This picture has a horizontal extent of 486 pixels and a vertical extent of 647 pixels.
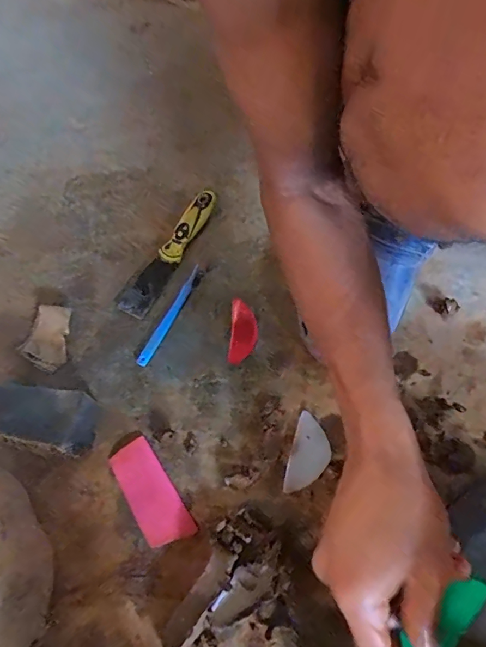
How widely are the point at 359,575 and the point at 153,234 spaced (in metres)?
0.44

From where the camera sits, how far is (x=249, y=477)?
16.95 inches

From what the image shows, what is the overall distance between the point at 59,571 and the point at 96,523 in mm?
49

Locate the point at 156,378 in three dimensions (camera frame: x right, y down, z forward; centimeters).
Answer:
(-9.7, 6.1, 48.3)

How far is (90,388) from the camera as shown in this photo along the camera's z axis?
18.60 inches

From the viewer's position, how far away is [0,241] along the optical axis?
0.57m

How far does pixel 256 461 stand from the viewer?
0.44 metres

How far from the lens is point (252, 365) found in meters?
0.48

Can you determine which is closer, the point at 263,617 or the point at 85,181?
the point at 263,617

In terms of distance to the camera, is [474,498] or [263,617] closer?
[474,498]

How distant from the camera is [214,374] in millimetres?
480

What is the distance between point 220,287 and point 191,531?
0.27 m

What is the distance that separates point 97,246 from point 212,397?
0.822ft

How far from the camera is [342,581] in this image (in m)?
0.26

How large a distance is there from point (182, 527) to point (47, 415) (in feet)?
0.55

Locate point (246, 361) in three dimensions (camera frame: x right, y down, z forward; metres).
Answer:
(0.004, 0.043, 0.484)

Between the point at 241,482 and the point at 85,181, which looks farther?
the point at 85,181

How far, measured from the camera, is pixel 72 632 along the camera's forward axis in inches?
14.65

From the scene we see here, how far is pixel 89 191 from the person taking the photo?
578mm

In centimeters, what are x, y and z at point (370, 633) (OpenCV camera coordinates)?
(7.6, 18.6, 25.5)

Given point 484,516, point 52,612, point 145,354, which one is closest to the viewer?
point 484,516

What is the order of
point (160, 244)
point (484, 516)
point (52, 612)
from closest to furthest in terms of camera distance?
point (484, 516) → point (52, 612) → point (160, 244)

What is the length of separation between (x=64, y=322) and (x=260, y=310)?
9.00 inches
